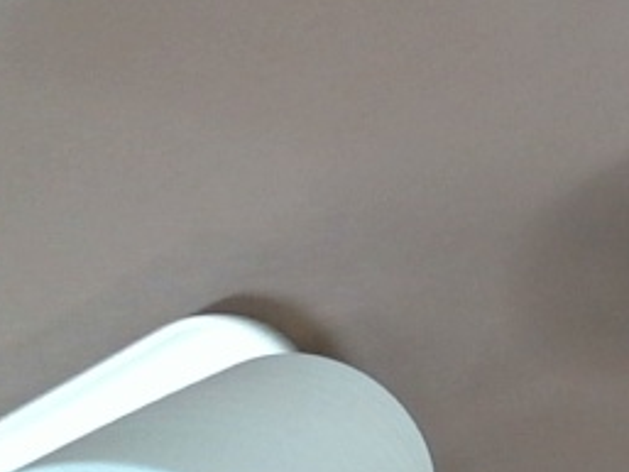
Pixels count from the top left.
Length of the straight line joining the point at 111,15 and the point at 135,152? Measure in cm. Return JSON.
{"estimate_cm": 4.5}
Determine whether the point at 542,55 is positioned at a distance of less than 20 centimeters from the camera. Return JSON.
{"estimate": false}
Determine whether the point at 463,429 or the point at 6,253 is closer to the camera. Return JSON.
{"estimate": "point at 463,429"}
